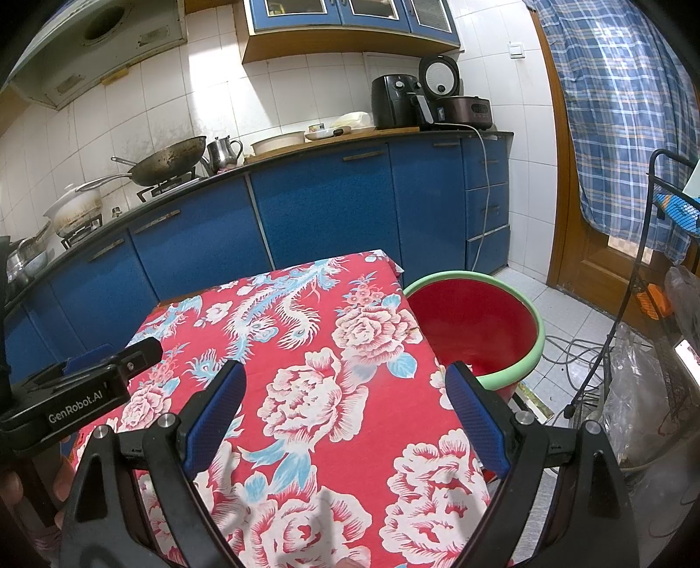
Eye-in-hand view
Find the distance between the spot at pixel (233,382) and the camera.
3.8 inches.

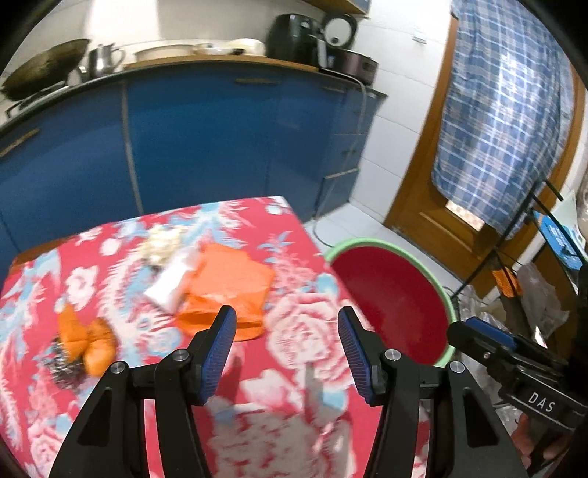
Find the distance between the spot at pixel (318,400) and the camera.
6.7 inches.

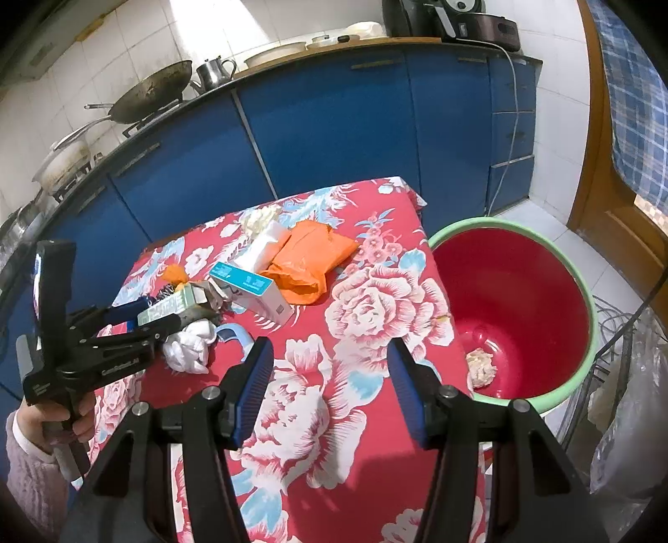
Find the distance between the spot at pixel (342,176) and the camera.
27.4 inches.

